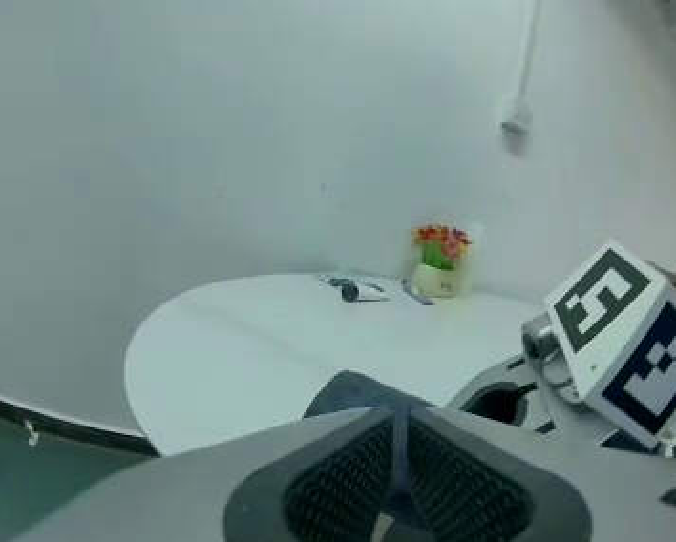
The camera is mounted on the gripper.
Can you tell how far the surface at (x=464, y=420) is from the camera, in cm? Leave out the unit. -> 8.9
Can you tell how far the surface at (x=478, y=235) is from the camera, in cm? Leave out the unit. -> 74.6
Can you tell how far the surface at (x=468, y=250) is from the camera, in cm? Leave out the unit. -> 75.5
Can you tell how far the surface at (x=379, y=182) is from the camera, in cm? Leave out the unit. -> 74.3
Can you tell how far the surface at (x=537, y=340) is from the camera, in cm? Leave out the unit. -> 14.6
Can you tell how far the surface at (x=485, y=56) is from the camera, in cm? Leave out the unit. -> 65.6
